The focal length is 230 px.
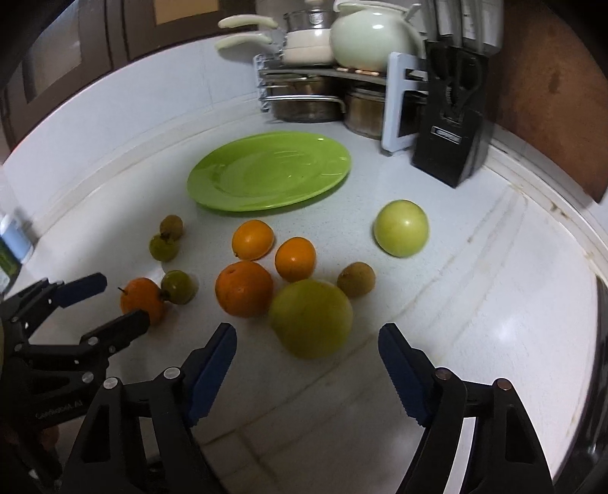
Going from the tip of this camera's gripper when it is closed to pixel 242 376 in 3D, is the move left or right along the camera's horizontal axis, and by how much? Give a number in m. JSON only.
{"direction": "left", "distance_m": 0.045}

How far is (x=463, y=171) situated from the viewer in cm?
24.9

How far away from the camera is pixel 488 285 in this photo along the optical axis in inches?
6.85

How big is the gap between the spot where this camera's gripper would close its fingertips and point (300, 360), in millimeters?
36

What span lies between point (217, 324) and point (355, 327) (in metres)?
0.10

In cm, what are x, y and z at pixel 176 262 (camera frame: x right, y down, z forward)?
(-13.0, 0.1, 20.8)

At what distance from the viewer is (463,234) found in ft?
0.71

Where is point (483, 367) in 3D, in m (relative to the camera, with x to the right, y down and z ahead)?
(0.135, 0.081, 0.128)

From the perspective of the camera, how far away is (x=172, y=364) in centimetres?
14.4

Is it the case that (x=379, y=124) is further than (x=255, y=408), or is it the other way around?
(x=379, y=124)

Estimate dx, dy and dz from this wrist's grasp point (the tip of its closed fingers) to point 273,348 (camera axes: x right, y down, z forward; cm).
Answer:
(-2.4, 2.4, 2.5)

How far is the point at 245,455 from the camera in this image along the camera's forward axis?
0.345 ft

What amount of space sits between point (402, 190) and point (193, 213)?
259mm

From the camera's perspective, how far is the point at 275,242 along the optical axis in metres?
0.22

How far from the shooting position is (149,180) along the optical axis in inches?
13.24

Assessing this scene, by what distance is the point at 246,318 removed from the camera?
15.7 centimetres

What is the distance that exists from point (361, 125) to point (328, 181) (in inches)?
8.54

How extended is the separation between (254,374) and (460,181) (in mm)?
340

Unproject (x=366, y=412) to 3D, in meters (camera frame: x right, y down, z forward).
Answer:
(0.037, 0.095, 0.122)

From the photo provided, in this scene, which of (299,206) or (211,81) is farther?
(211,81)

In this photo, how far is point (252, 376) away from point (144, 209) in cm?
28.4

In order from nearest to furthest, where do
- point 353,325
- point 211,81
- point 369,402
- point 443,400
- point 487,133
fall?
point 443,400 < point 369,402 < point 353,325 < point 487,133 < point 211,81

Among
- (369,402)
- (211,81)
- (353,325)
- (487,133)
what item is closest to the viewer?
(369,402)

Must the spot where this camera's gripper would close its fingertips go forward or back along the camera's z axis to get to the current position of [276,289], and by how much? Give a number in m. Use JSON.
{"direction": "forward", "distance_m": 0.056}

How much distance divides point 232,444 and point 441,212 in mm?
300

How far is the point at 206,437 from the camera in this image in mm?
111

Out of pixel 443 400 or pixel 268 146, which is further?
pixel 268 146
